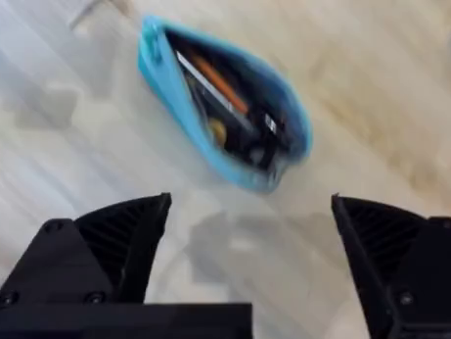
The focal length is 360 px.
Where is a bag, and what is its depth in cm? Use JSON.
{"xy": [253, 169], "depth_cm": 38.7}
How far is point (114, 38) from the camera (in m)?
0.439
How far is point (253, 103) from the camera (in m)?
0.402
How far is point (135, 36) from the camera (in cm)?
44.1
